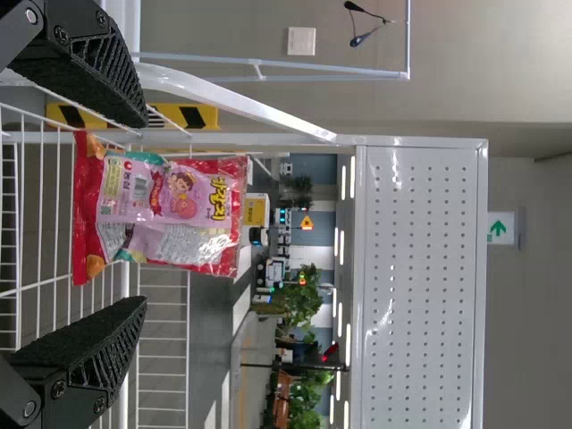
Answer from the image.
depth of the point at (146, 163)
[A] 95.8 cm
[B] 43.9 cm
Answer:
B
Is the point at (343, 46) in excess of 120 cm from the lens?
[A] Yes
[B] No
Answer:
A
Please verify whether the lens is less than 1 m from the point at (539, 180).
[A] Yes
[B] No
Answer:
B
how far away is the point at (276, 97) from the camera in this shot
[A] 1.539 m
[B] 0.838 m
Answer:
A
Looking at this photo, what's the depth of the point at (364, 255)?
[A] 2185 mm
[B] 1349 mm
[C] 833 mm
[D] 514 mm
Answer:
D
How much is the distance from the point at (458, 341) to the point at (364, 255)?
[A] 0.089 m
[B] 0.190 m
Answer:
B
